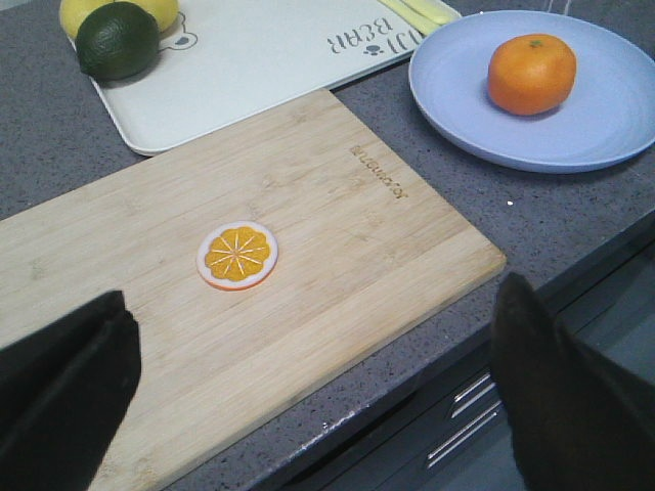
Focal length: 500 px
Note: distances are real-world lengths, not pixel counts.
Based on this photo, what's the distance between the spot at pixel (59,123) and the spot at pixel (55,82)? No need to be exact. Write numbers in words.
three inches
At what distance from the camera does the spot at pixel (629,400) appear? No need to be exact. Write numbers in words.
three inches
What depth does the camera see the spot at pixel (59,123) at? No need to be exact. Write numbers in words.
nineteen inches
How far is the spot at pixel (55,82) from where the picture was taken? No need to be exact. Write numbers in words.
twenty-one inches
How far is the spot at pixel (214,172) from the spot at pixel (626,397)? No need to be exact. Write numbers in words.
fifteen inches
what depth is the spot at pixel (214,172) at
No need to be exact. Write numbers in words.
sixteen inches
